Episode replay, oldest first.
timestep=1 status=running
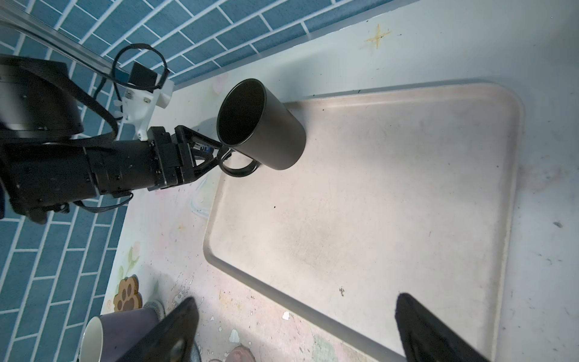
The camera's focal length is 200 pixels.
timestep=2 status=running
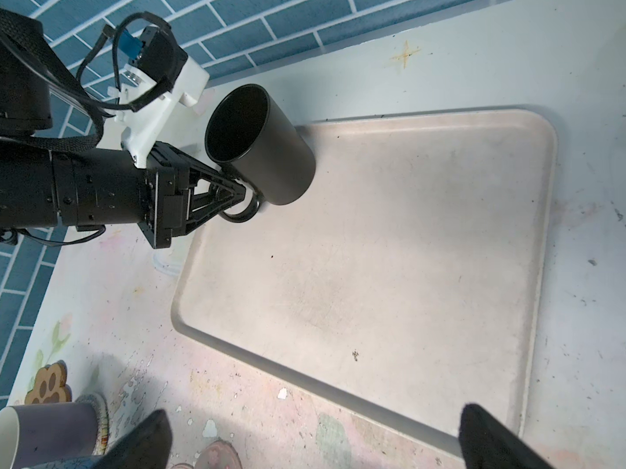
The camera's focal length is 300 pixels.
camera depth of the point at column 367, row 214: 0.310 meters
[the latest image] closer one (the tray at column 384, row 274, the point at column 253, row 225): the tray at column 384, row 274
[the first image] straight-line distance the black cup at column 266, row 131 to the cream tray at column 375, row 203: 0.149 meters
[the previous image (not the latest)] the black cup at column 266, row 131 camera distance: 0.237 meters
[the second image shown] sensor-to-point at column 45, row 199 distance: 0.219 meters
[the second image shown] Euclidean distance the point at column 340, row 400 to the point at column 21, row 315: 0.690 meters
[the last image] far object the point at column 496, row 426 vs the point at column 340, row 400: the point at column 340, row 400
